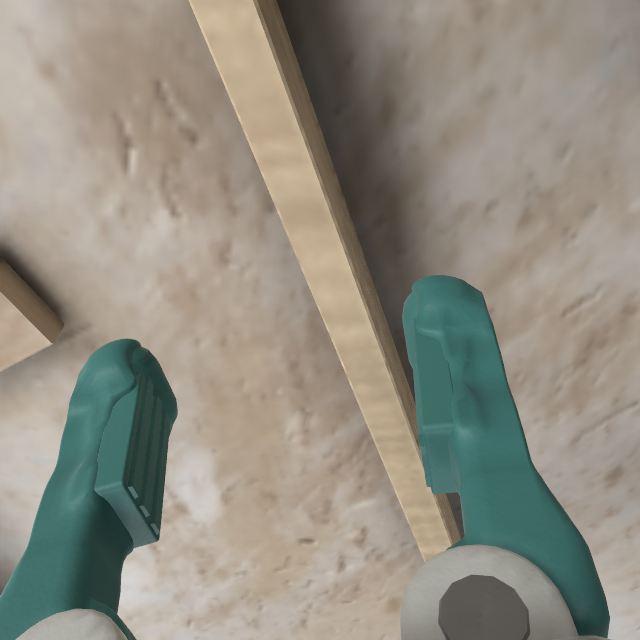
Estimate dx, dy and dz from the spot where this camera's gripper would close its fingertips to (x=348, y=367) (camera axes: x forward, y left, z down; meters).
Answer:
(0.068, -0.017, 0.009)

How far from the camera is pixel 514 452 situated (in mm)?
79

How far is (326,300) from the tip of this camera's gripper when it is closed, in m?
0.055

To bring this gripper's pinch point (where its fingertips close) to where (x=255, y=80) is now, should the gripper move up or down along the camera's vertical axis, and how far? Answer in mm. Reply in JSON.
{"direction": "up", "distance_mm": 67}

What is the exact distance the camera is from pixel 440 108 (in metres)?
0.196

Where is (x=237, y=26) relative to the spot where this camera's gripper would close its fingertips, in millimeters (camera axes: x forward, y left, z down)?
(10, 12, -77)

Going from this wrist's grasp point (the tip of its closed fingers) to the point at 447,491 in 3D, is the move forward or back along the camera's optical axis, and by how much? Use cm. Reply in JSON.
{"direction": "back", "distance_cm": 3.0}

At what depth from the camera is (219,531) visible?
309 millimetres

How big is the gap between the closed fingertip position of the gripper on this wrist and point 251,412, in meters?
0.148

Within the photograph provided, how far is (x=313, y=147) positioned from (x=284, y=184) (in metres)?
0.014

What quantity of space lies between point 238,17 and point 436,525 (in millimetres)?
204

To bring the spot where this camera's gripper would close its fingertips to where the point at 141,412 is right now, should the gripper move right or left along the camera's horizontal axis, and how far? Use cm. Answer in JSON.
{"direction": "left", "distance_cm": 2.6}

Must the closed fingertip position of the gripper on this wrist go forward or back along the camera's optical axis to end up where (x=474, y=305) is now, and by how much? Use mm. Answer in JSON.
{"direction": "back", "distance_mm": 18}

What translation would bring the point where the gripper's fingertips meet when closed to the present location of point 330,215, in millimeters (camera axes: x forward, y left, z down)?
(37, -11, -37)

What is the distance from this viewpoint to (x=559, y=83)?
7.65 inches

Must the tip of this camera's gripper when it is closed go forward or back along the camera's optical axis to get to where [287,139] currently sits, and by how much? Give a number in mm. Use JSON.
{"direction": "forward", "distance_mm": 25}

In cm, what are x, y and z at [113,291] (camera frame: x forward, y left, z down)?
(22.4, 8.3, -1.1)

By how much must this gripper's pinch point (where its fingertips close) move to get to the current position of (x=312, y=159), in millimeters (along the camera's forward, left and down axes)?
(28, -6, -50)

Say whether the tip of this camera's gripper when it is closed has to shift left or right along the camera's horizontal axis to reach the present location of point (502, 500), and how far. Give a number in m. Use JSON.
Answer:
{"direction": "right", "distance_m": 0.031}
